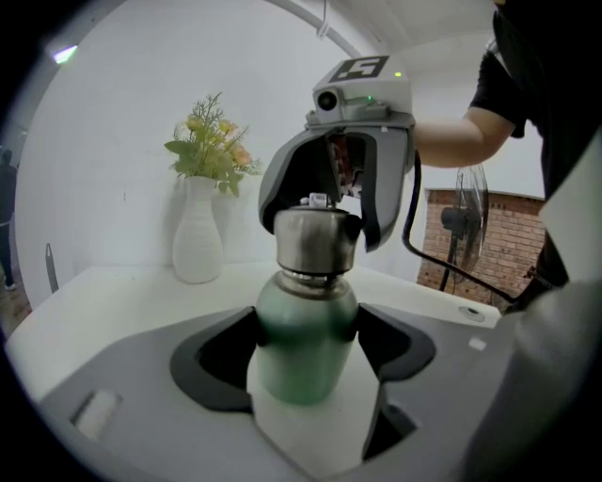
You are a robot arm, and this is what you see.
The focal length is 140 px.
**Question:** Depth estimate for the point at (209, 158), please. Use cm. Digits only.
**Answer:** 21.5

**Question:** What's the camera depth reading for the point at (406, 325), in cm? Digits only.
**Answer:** 6.4

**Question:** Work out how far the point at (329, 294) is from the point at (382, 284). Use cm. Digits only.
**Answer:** 33.3

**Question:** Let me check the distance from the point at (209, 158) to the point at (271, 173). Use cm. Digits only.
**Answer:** 20.8

